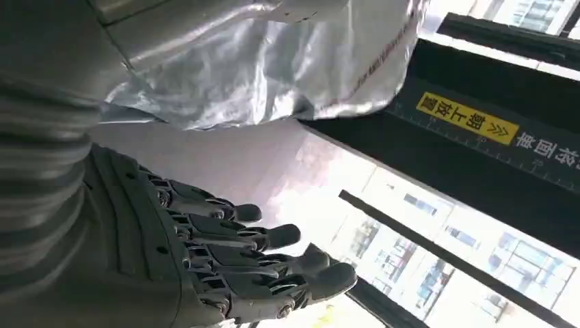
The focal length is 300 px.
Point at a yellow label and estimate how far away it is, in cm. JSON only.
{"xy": [472, 119], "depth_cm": 29.7}
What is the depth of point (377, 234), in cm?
254.1
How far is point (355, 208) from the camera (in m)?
2.677
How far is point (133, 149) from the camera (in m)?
0.208
